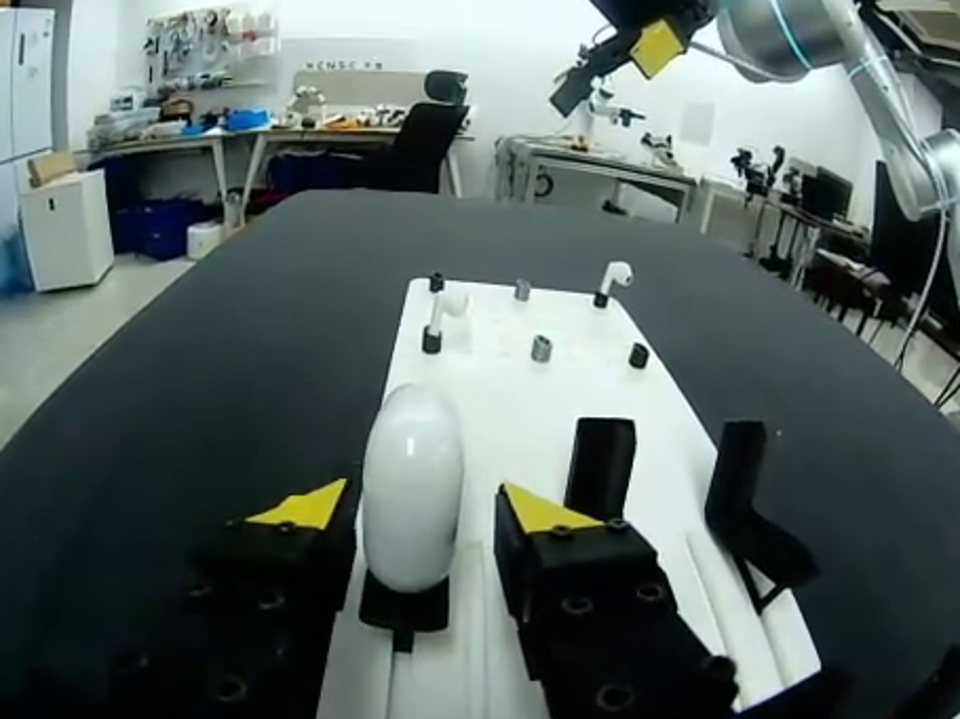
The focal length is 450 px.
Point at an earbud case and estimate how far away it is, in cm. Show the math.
Pixel: (414, 454)
Endpoints: (363, 489), (461, 489)
Apparent span = 461 - 363 = 98 px
True span ≈ 2.2 cm
Depth = focal length · true span / apparent span = 450 · 2.2 / 98 = 10.1 cm
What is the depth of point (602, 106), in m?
2.290
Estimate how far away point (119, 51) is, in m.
2.462
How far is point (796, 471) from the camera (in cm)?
16.6
